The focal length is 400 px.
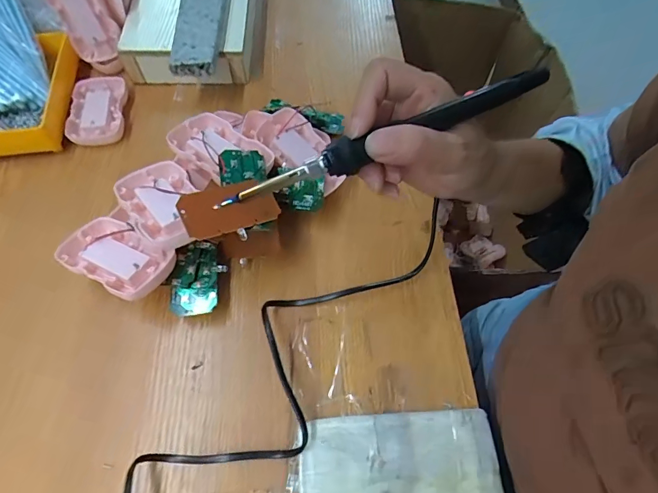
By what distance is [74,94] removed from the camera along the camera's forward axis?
43.4cm

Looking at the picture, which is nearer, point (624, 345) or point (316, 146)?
point (624, 345)

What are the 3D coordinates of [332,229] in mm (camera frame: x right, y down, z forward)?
(3, -16, 376)

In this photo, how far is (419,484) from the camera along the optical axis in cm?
27.5

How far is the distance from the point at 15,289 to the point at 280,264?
0.884 feet

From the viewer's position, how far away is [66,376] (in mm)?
333

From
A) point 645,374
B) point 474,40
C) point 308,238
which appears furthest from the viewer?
point 474,40

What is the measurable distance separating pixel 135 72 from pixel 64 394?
0.336m

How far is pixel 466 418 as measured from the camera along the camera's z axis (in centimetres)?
29.7

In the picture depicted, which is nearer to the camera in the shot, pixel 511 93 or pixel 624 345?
pixel 624 345

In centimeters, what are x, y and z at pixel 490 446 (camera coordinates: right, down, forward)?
(11.8, 14.6, 29.1)

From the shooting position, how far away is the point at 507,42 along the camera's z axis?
107.9 cm

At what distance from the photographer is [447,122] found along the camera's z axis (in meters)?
0.240

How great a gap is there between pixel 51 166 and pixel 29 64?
0.352 feet

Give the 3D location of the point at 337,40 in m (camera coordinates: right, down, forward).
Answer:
(0.017, -0.384, 0.746)

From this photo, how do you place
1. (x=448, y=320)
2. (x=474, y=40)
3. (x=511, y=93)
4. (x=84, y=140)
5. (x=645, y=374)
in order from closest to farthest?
(x=645, y=374) < (x=511, y=93) < (x=448, y=320) < (x=84, y=140) < (x=474, y=40)

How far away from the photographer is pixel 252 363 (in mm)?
319

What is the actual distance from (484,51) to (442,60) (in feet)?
0.412

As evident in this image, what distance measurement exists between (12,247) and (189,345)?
22.9cm

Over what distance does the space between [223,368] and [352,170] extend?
0.626 ft

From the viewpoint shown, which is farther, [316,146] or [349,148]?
[316,146]

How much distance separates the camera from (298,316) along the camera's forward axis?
33.7 centimetres

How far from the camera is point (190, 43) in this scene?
1.342ft
